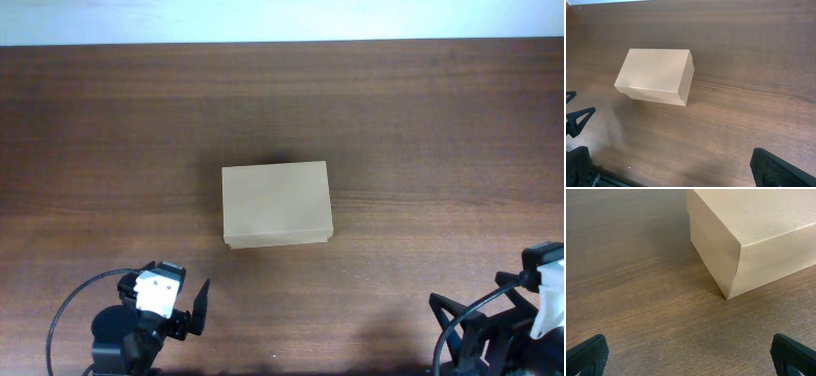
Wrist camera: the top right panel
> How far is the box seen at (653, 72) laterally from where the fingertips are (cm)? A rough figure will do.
left by 5cm
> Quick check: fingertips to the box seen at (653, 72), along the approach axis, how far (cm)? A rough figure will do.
about 37cm
